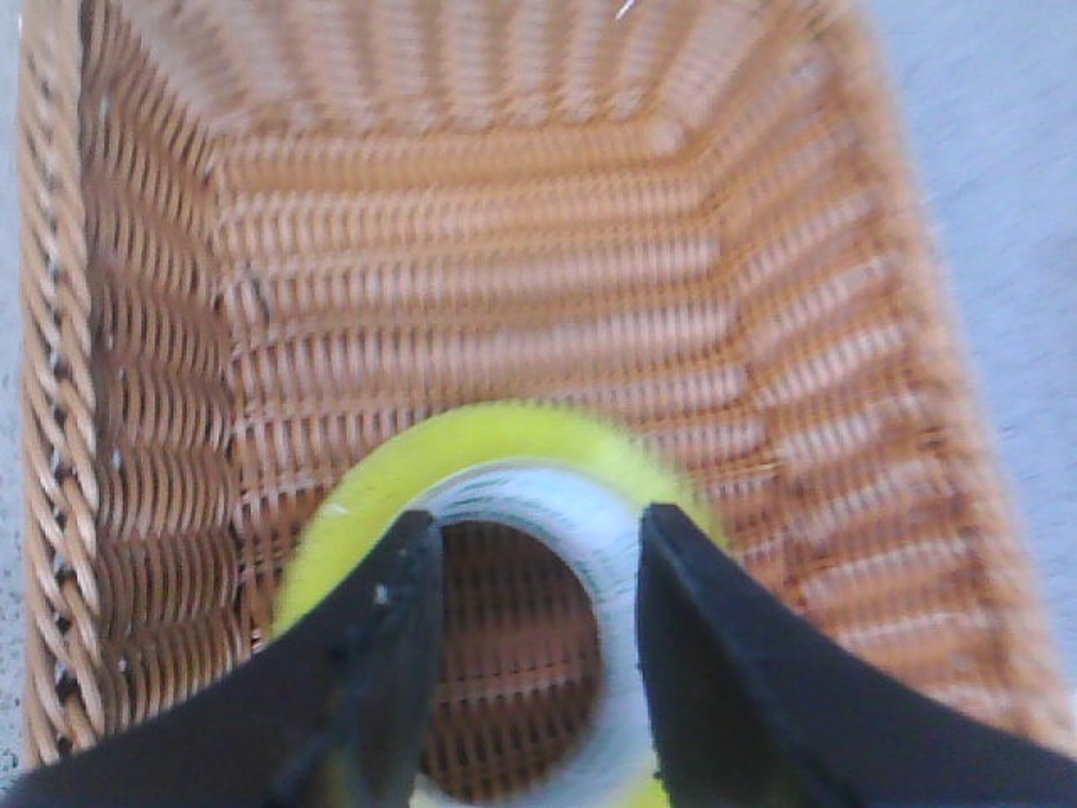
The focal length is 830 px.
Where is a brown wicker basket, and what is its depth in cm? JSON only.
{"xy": [327, 223], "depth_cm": 27.4}
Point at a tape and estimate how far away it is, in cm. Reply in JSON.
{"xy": [547, 472], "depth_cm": 21.2}
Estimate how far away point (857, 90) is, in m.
0.27
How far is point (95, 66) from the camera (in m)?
0.22
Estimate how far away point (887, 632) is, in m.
0.25
